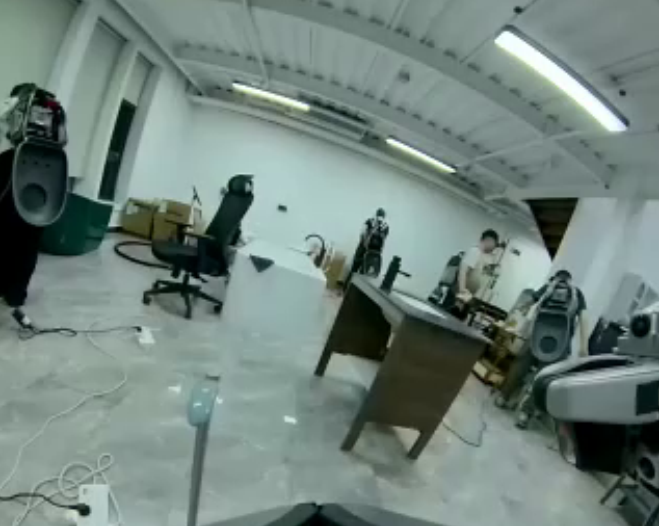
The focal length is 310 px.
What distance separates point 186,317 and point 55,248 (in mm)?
1677

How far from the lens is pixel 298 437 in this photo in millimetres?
1266

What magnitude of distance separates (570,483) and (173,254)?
331.3 cm

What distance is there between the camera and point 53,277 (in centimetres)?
199.6

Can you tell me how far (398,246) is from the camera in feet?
18.28

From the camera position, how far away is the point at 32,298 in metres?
1.58

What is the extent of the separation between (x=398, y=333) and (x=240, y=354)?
115.5 centimetres

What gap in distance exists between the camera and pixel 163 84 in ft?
13.68

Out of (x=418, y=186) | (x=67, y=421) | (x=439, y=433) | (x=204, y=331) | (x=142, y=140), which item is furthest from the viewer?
(x=418, y=186)

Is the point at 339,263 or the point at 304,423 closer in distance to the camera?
the point at 304,423

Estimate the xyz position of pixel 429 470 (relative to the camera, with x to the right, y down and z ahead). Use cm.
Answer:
(53.4, 103.2, 130.9)

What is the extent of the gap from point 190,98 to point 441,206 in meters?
4.65

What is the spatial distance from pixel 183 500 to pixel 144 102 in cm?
500.9

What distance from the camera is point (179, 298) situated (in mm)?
2491

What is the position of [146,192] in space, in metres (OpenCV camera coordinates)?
(-2.840, -1.237, 4.607)

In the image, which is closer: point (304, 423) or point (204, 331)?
point (304, 423)

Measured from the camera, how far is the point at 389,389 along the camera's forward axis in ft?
3.93

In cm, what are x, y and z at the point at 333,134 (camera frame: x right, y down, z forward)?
(7.6, -212.6, 519.3)

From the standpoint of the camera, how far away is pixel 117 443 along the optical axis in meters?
0.85

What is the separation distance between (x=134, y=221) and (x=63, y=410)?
3974mm

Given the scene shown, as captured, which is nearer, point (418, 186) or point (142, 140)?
point (142, 140)

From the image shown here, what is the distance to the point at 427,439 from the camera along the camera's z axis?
4.192ft

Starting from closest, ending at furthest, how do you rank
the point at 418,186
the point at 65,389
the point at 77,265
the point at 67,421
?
the point at 67,421 < the point at 65,389 < the point at 77,265 < the point at 418,186
